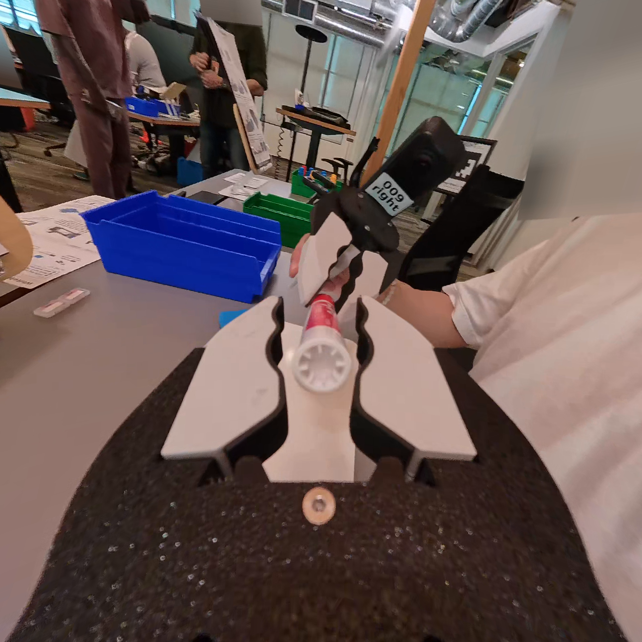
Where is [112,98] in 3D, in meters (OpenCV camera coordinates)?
(-1.470, -1.569, 1.896)

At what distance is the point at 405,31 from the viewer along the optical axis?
4031mm

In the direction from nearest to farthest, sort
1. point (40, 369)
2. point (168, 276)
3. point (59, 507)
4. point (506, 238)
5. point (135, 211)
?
1. point (59, 507)
2. point (40, 369)
3. point (168, 276)
4. point (135, 211)
5. point (506, 238)

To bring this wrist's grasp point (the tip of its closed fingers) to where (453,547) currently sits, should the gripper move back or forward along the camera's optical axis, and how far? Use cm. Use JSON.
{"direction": "back", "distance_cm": 9.9}

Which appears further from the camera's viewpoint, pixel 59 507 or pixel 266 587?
pixel 59 507

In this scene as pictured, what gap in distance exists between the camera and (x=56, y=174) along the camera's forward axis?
2775 millimetres

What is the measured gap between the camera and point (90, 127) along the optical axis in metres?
1.847

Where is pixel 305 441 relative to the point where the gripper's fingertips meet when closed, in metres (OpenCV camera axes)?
(-0.018, 0.152, 0.175)

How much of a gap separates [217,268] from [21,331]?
25.9 cm

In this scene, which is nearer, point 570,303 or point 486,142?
point 570,303

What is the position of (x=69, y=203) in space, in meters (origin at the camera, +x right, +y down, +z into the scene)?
(-0.627, -0.293, 0.670)

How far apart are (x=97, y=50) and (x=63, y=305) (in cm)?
232.2

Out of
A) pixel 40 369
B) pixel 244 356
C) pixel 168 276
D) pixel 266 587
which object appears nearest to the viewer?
pixel 266 587

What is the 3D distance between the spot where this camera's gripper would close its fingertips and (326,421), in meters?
0.246

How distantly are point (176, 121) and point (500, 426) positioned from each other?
3803 mm

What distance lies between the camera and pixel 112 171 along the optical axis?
86.43 inches

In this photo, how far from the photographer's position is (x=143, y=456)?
0.061m

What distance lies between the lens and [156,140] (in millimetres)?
4330

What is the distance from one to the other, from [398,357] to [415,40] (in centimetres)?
422.9

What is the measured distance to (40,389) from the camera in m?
0.296

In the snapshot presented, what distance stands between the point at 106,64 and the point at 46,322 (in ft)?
7.828

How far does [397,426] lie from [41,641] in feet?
0.224

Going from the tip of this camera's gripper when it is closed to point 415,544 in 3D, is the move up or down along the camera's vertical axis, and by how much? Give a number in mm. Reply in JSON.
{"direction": "down", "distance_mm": 47}

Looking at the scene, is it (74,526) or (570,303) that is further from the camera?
(570,303)

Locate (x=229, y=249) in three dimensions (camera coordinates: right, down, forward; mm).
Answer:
(-216, -169, 636)

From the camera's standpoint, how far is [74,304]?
16.08 inches

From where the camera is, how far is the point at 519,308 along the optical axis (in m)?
0.350
